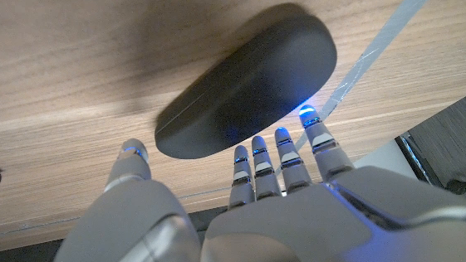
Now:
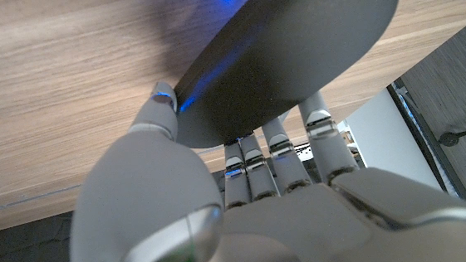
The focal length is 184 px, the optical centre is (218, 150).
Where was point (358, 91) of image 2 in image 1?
[354, 149]
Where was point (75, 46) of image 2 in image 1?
[94, 124]
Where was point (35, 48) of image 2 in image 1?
[60, 126]
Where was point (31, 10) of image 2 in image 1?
[63, 105]
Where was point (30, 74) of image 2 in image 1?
[52, 141]
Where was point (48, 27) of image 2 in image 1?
[74, 114]
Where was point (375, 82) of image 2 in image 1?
[369, 142]
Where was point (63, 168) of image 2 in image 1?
[67, 205]
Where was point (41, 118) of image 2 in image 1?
[55, 170]
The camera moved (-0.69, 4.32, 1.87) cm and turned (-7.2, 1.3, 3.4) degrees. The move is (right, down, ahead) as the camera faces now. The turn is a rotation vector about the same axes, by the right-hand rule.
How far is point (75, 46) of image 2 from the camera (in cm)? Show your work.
Same point in image 1: (94, 124)
Lens distortion: small, but non-square pixels can throw off triangulation
Depth ≈ 15.6 cm
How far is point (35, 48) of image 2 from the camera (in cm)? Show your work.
Same point in image 1: (60, 126)
Lens distortion: small, but non-square pixels can throw off triangulation
Depth ≈ 15.1 cm
